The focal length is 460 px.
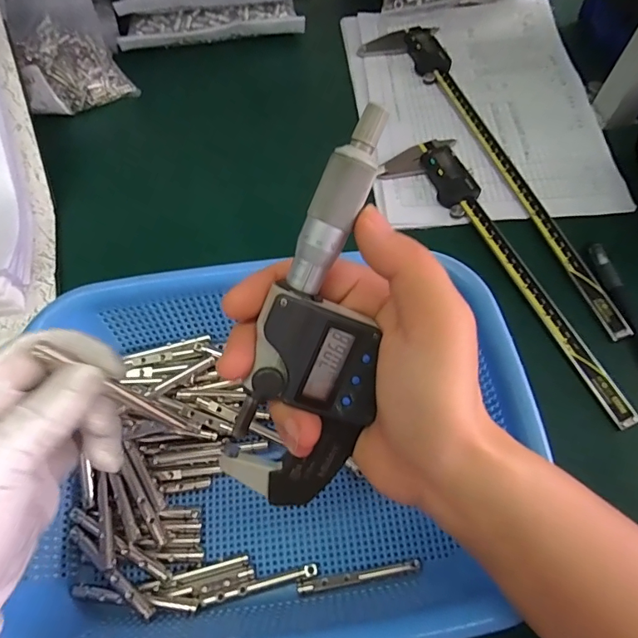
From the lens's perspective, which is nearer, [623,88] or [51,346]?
[51,346]

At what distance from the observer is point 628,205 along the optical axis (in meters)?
0.390

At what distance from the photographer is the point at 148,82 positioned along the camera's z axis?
19.58 inches

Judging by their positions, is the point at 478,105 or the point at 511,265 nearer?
the point at 511,265

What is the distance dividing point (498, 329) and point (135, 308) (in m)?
0.229

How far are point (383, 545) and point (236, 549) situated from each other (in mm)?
91

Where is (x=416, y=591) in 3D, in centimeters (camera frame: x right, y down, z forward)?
(5.5, 15.5, 26.2)

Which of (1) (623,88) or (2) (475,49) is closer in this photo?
(1) (623,88)

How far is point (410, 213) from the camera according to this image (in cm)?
40.0

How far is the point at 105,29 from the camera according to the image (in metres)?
0.477

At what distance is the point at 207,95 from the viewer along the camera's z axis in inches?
20.17

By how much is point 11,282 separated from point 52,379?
210 millimetres

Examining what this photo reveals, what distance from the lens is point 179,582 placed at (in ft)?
0.892

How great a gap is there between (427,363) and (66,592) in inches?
9.87

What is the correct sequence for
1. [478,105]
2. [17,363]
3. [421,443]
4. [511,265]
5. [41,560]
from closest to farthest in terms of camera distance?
[421,443], [17,363], [41,560], [511,265], [478,105]

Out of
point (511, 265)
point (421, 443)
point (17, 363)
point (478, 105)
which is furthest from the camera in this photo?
point (478, 105)

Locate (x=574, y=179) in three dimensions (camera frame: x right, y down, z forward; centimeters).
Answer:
(22.4, -12.2, 40.6)

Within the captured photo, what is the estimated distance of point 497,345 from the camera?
27.1 cm

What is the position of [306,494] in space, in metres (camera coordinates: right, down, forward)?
(-0.006, 0.078, 0.205)

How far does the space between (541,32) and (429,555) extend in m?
0.518

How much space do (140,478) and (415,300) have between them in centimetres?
22.5

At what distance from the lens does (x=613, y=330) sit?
0.337 metres

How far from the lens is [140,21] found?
0.482m
